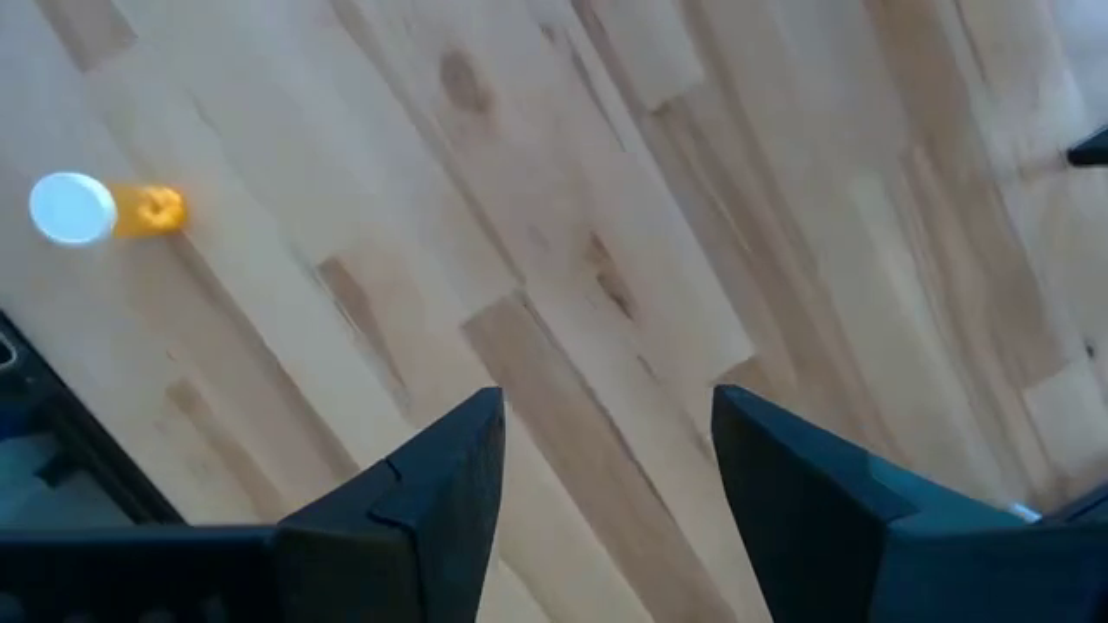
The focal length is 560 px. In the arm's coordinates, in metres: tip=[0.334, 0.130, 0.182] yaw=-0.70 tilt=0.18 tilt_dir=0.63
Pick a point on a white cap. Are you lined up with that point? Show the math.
White cap: at (71, 198)
Going straight down, the gripper lands at: (570, 282)
Gap right in the picture: about -0.192 m
Gap up in the picture: about 0.042 m
Picture right, in the arm's axes = (cos(yaw), sin(yaw)) = (cos(-0.70), sin(-0.70)) = (0.765, -0.644)
Picture up, in the arm's axes = (-sin(yaw), cos(yaw)) = (0.644, 0.765)
Move = gap right * picture right + gap up * picture up = -0.192 * (0.765, -0.644) + 0.042 * (0.644, 0.765) = (-0.120, 0.156) m
Target = tip + move = (0.334, 0.130) + (-0.120, 0.156) = (0.214, 0.286) m
Distance to move = sqrt((-0.120)^2 + 0.156^2) = 0.197 m
Lined up (within 0.02 m)? 0.197 >= 0.02, so no
